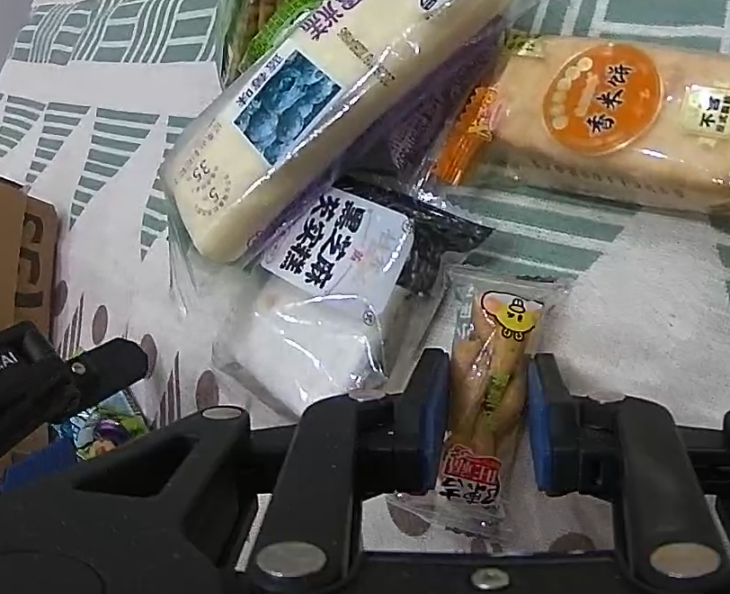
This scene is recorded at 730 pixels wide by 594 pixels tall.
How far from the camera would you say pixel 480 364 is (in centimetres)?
13.8

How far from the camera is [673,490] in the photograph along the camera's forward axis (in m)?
0.069

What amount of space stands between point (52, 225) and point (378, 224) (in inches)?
9.13

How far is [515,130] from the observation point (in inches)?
6.35

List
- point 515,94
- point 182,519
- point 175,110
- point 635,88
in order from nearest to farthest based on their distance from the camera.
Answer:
point 182,519
point 635,88
point 515,94
point 175,110

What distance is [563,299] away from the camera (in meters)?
0.163

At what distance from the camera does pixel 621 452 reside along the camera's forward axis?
82mm

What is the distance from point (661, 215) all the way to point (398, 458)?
98 millimetres

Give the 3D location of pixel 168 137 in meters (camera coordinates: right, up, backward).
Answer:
(-0.096, 0.073, -0.306)

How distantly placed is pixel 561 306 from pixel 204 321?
13.3 centimetres

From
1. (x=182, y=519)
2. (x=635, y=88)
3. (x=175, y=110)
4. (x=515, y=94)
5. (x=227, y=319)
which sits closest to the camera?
(x=182, y=519)

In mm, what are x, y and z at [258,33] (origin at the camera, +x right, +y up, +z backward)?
(-41, 93, -228)

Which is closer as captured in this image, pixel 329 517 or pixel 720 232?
pixel 329 517

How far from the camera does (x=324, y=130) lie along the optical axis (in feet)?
0.563

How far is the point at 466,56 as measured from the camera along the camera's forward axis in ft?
0.567

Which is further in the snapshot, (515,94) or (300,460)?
(515,94)

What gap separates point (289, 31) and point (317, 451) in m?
0.141

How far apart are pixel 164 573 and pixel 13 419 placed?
0.127 meters

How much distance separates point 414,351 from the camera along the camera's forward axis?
0.580 ft

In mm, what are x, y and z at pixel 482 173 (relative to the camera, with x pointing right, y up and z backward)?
(33, 35, -185)

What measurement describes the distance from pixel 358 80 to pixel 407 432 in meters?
0.103

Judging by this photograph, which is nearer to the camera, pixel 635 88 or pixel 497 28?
pixel 635 88

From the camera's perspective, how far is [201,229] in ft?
0.604
